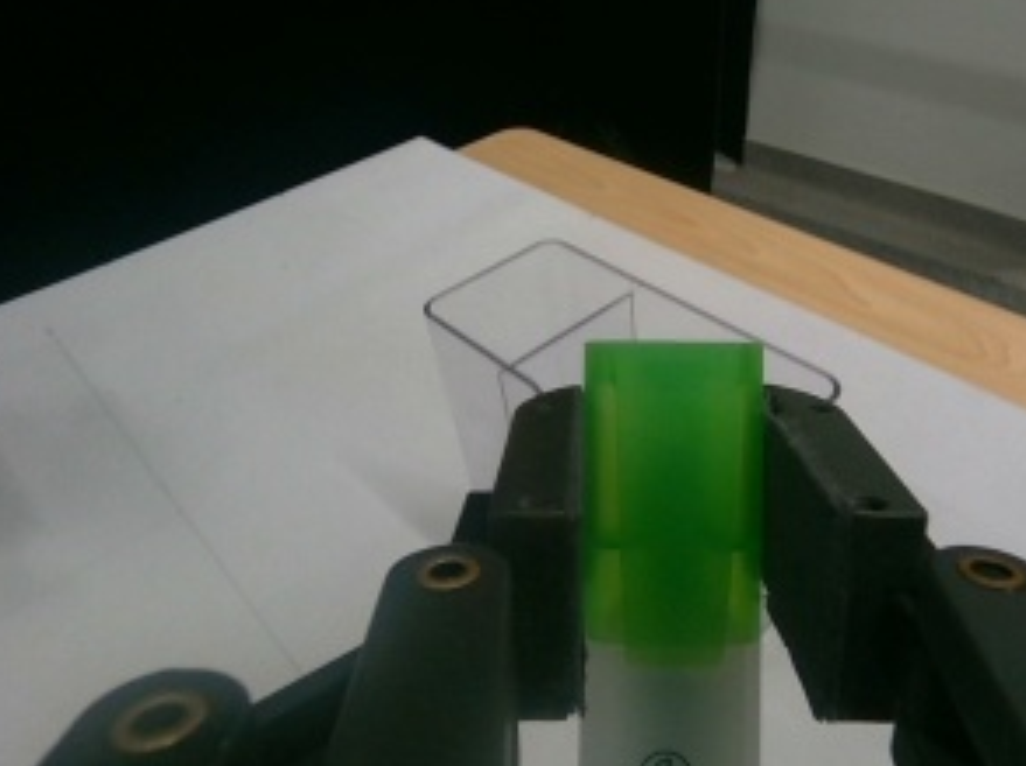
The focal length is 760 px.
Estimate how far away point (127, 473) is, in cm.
34.6
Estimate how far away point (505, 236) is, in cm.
48.7
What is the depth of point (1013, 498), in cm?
30.9
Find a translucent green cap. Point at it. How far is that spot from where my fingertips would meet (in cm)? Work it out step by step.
Where the fingertips would meet: pixel (664, 452), depth: about 11.2 cm
Translucent green cap: pixel (670, 389), depth: about 9.3 cm
Forward = object depth - fingertip depth = 9.3 - 11.2 = -1.9 cm
Right of the fingertips: about -0.1 cm
Down from the fingertips: about -0.9 cm
Straight-line distance = sqrt(forward^2 + right^2 + down^2) = sqrt((-1.9)^2 + (-0.1)^2 + (-0.9)^2) = 2.1 cm
